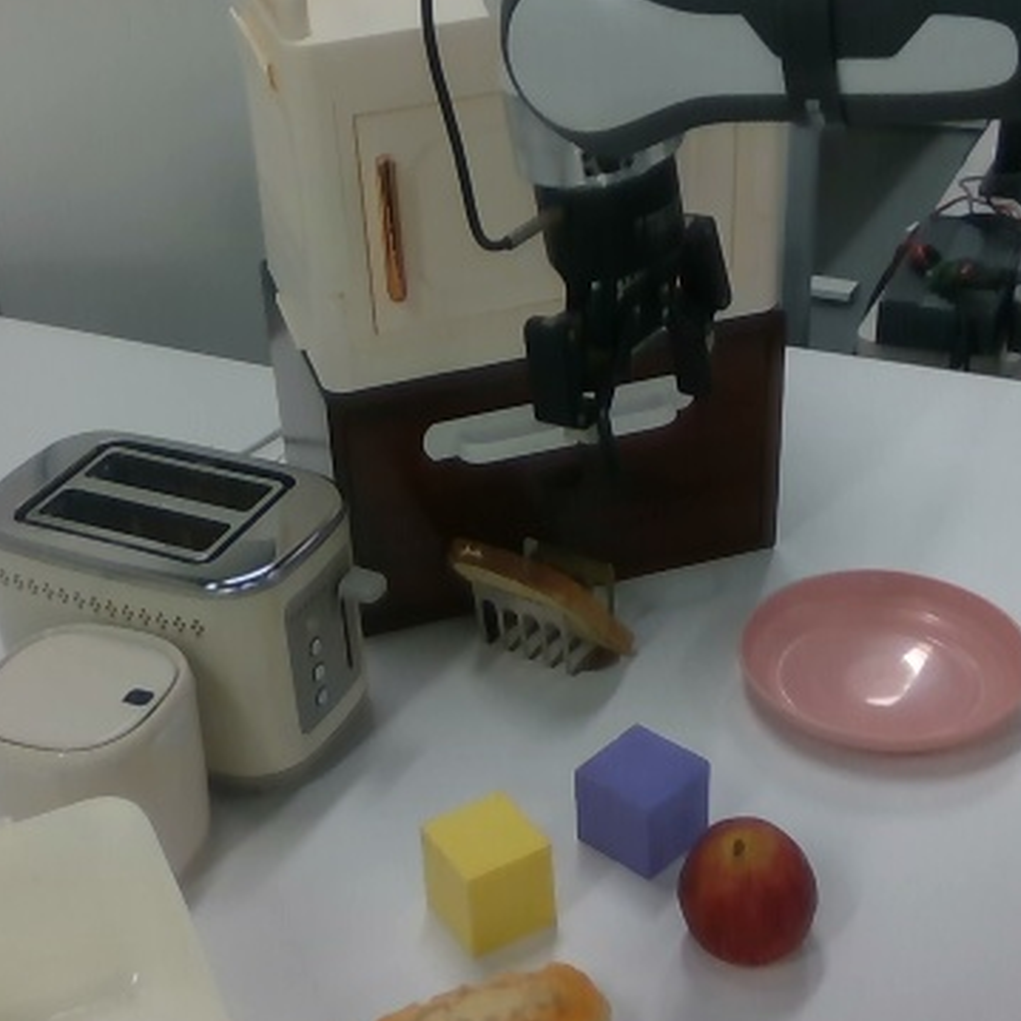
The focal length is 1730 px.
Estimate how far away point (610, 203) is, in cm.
88.0
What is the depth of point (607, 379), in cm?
93.1
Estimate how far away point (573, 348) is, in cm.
90.4
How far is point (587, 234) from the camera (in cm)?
89.2
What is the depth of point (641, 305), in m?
0.926
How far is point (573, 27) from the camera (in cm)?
71.0
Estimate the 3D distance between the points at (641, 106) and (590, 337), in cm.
23.2
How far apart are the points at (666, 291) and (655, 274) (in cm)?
1.2
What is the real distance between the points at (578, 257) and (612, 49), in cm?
20.4
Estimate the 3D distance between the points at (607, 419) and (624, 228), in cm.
10.8
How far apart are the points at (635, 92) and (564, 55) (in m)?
0.033
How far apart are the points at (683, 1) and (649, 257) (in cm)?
22.2
